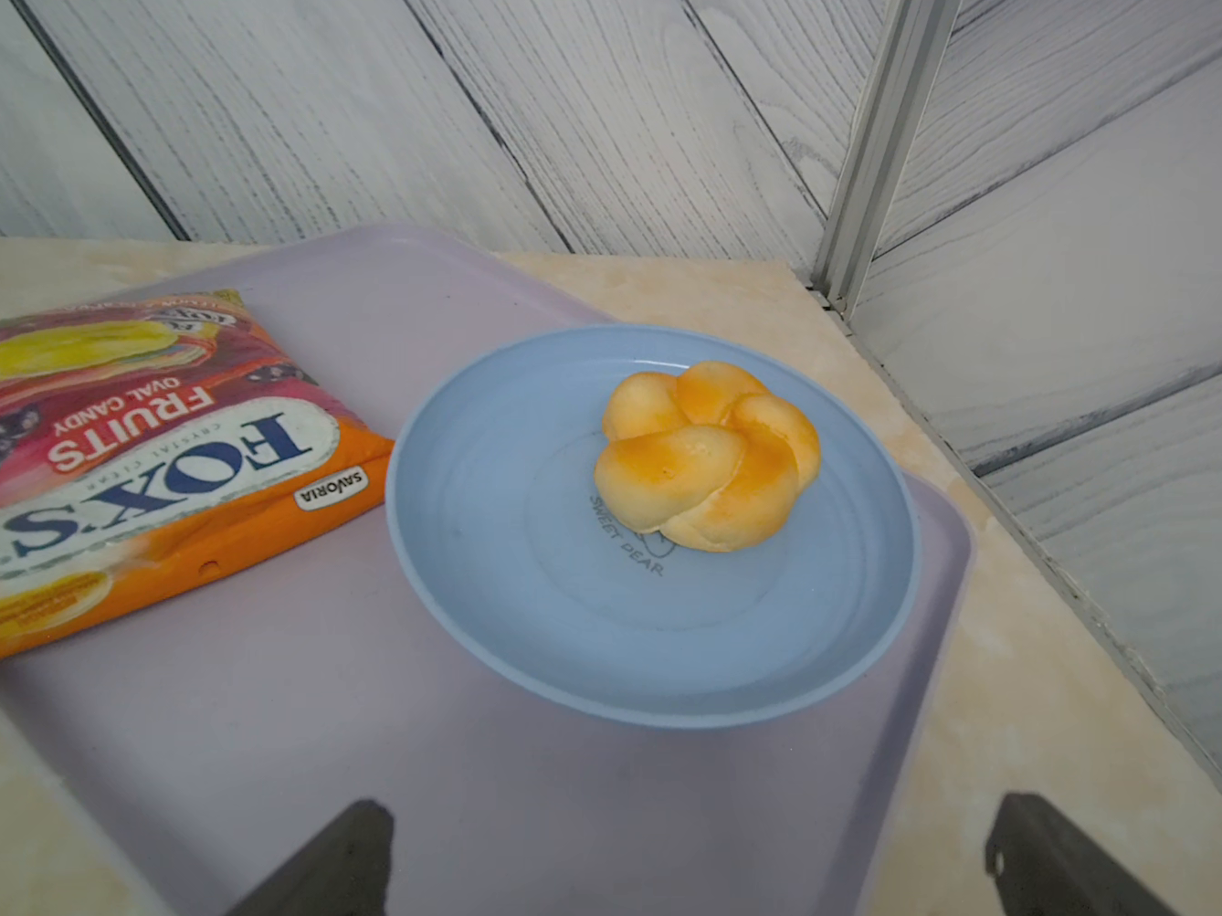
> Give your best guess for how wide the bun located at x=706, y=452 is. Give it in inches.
3.1 inches or so.
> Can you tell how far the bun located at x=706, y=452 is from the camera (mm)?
Depth: 206 millimetres.
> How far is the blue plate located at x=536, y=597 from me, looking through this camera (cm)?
About 19.1 centimetres.
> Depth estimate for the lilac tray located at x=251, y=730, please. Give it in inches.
The camera is 6.3 inches from the lilac tray located at x=251, y=730.
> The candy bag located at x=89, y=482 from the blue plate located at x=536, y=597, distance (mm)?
My estimate is 130 millimetres.
